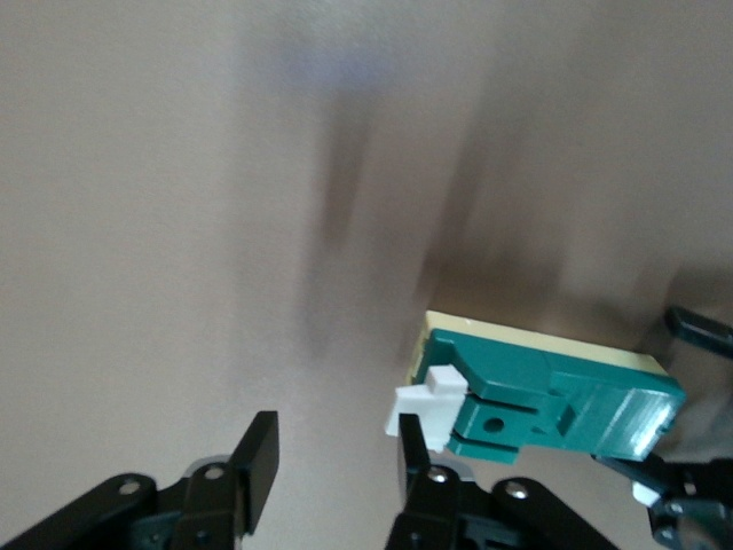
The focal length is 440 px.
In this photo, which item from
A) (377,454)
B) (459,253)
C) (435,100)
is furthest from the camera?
(377,454)

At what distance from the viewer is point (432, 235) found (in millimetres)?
194

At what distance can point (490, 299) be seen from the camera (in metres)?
0.207

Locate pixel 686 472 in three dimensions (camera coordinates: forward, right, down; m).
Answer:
(0.220, 0.159, 0.098)

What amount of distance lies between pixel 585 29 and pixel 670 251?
0.103 meters

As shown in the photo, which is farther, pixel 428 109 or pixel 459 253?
pixel 459 253

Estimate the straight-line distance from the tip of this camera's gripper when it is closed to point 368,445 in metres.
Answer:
0.090

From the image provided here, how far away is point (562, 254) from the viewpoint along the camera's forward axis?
0.647 ft

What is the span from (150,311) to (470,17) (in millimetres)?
188

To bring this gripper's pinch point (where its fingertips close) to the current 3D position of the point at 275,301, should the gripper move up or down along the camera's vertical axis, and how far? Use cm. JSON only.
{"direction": "up", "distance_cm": 4.8}

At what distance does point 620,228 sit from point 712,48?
2.82 inches

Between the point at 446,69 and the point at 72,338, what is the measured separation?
21.6cm

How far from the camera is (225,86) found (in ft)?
0.559

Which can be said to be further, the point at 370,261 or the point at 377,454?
the point at 377,454

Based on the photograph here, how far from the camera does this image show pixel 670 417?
19.9 cm

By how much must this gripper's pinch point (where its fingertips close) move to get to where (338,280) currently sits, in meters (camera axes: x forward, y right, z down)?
(0.041, -0.003, -0.058)

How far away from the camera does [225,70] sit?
6.61 inches

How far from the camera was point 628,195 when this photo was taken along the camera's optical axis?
185mm

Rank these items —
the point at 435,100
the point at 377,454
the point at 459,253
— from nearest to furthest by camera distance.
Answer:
the point at 435,100, the point at 459,253, the point at 377,454

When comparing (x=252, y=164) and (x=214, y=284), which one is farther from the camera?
(x=214, y=284)

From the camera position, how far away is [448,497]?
106 mm

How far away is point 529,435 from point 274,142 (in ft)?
0.560

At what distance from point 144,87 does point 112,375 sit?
14.6cm

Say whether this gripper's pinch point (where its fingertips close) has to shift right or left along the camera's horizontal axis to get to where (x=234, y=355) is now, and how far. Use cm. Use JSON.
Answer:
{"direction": "left", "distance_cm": 5.7}

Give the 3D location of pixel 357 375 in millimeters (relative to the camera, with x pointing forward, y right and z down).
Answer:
(227, -6, 50)

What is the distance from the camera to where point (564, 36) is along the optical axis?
0.529ft

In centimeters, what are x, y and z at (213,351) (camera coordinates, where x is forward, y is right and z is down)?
(22.2, -7.8, 3.7)
